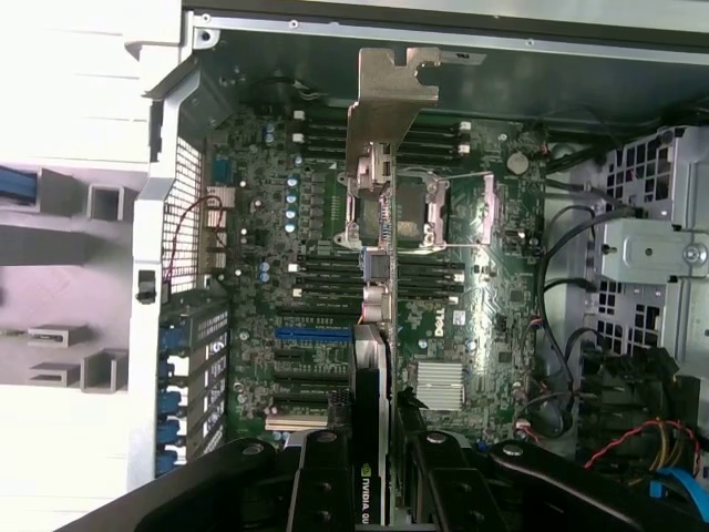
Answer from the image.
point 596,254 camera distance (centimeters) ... 33.8
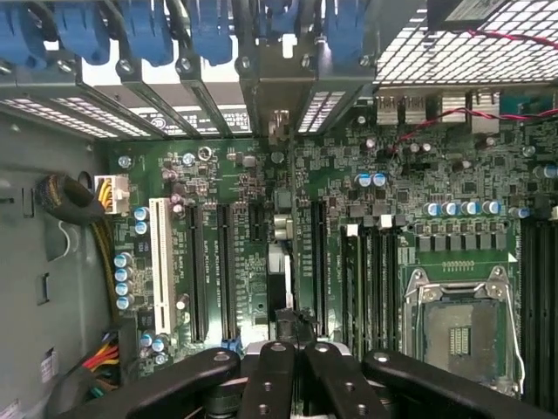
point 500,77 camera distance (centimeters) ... 18.0
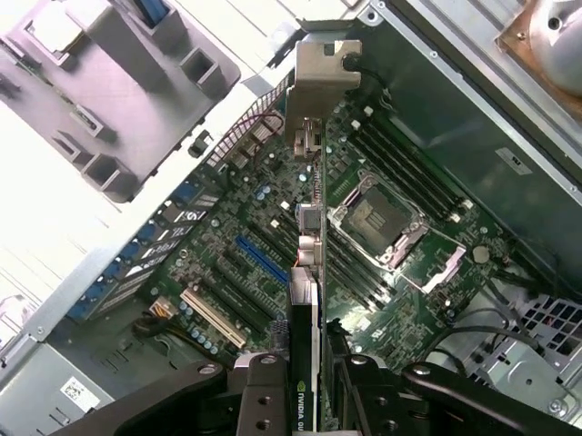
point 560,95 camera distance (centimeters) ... 42.2
